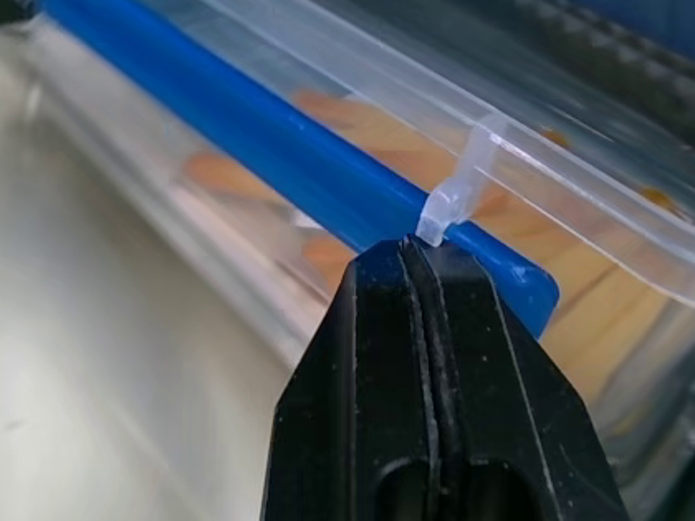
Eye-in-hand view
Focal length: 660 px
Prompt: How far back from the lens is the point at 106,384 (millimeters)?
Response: 190

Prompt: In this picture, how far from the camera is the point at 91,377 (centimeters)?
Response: 19.0

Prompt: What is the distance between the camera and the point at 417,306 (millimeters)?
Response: 73

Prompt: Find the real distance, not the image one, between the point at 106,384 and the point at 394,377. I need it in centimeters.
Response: 14.8

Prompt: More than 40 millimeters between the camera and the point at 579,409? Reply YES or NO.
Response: YES

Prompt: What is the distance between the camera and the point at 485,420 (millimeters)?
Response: 60

